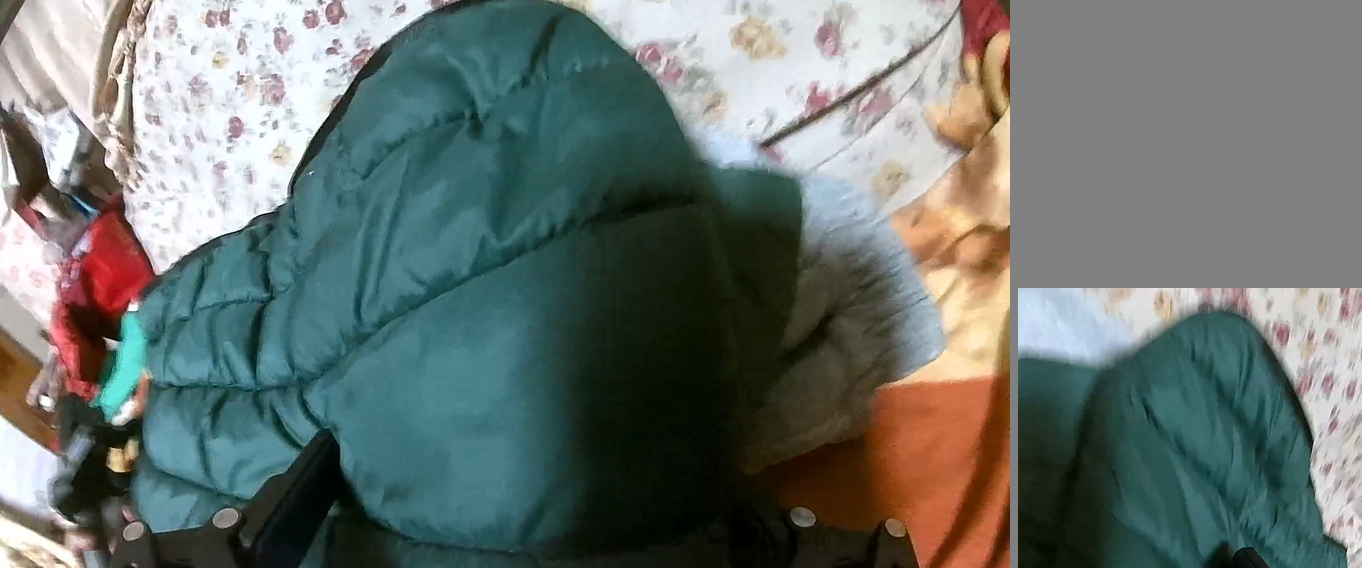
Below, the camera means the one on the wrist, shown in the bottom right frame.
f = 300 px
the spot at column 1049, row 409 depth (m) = 0.123
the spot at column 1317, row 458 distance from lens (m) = 0.434
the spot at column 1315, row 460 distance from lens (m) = 0.432
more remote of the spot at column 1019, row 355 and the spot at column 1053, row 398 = spot at column 1019, row 355
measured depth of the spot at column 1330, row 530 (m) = 0.541
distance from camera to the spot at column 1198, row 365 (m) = 0.133
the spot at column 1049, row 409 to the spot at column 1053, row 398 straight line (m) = 0.006
